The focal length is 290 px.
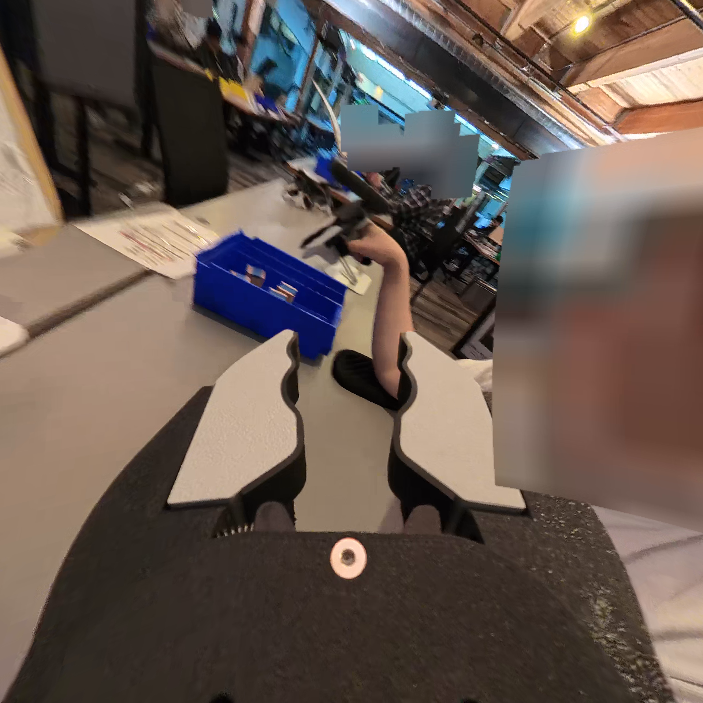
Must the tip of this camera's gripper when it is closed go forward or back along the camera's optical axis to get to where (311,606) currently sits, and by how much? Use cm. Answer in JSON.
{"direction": "back", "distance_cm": 10.0}

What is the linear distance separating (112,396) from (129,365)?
0.184 feet

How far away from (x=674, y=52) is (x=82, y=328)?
5.114m

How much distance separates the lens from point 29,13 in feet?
1.794

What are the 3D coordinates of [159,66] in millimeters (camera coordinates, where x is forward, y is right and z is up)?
(921, -601, 891)

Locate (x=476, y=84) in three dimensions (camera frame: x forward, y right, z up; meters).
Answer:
(4.777, 2.019, 4.320)

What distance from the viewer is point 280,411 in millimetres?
83

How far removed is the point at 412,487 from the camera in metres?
0.071

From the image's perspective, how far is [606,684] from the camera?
3.8cm

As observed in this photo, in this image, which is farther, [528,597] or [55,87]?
[55,87]

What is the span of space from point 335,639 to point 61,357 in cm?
50.1

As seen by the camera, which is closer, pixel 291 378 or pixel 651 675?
pixel 651 675

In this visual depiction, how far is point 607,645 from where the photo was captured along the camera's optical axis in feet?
0.144

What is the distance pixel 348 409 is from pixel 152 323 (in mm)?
368

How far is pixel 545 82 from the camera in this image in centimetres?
460.1

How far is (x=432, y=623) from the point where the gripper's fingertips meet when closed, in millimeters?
113

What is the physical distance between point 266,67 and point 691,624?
17.107 feet

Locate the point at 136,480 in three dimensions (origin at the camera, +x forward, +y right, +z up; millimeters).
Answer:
(64, -47, -28)

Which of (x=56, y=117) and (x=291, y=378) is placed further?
(x=56, y=117)

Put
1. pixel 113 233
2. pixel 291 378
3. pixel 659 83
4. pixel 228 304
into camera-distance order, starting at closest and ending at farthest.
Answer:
pixel 291 378 → pixel 228 304 → pixel 113 233 → pixel 659 83

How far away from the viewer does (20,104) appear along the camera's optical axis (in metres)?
0.297

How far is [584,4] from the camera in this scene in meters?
3.483

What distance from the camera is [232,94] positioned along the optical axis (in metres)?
3.627

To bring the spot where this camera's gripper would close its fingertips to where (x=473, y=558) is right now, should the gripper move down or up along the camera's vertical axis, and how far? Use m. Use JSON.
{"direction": "down", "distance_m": 0.043}

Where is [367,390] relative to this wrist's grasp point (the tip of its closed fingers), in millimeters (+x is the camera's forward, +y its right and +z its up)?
(461, 34, -87)

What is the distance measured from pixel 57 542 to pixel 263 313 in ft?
1.305

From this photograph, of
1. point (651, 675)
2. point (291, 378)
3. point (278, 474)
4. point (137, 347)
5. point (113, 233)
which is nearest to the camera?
point (651, 675)
